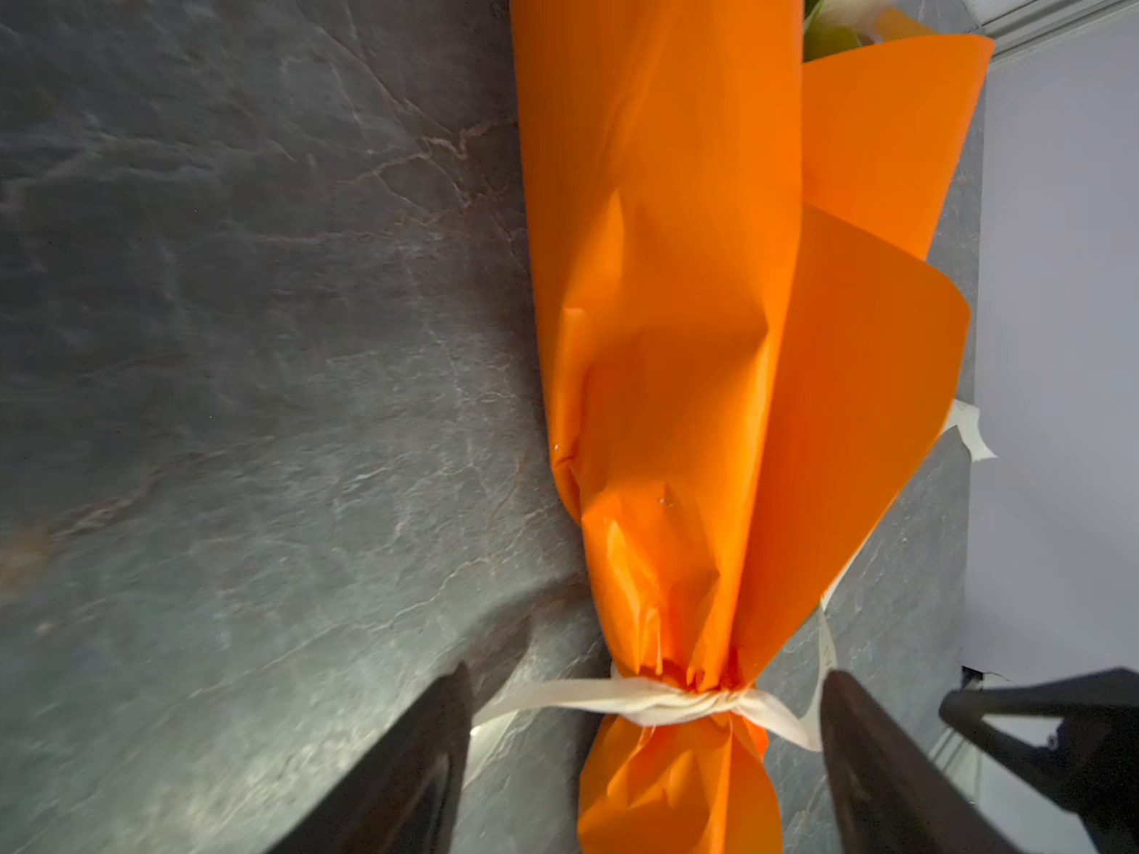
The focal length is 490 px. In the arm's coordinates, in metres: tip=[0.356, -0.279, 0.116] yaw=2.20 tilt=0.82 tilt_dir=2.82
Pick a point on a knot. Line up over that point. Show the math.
Knot: at (671, 701)
Going straight down, the gripper lands at: (440, 578)
Offset right in the picture ≈ 0.067 m
Offset up in the picture ≈ -0.046 m
Picture right, in the arm's axes = (cos(yaw), sin(yaw)) = (cos(2.20), sin(2.20)) = (-0.589, 0.808)
Picture up, in the arm's axes = (-sin(yaw), cos(yaw)) = (-0.808, -0.589)
Move = offset right × picture right + offset up × picture up = 0.067 × (-0.589, 0.808) + (-0.046) × (-0.808, -0.589) = (-0.002, 0.081) m
New position = tip + move = (0.356, -0.279) + (-0.002, 0.081) = (0.354, -0.198) m
Length of the move = √((-0.002)² + 0.081²) = 0.081 m
Lined up before moving (within 0.02 m)? 0.081 ≥ 0.02, so no
